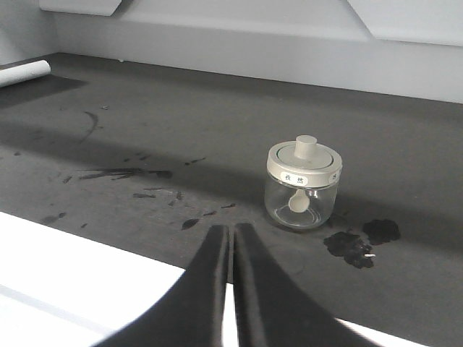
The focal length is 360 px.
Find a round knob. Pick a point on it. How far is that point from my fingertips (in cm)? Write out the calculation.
Where the fingertips would meet: pixel (233, 251), depth ~ 12.0 cm
Round knob: pixel (306, 148), depth ~ 38.2 cm
Ahead = object depth - fingertip depth = 38.2 - 12.0 = 26.2 cm
Right of the fingertips ~ 7.8 cm
Down from the fingertips ~ -4.5 cm
Total distance = sqrt(ahead**2 + right**2 + down**2) = sqrt(26.2**2 + 7.8**2 + (-4.5)**2) = 27.7 cm
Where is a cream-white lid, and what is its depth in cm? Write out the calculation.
Location: (304, 163)
Edges: (268, 161), (341, 161)
Span in the image = 341 - 268 = 73 px
Physical span ~ 7.8 cm
Distance = focal length * physical span / span in the image = 360 * 7.8 / 73 = 38.5 cm
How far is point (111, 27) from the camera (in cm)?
106.3
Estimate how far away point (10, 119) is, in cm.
66.5
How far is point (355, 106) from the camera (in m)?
0.781
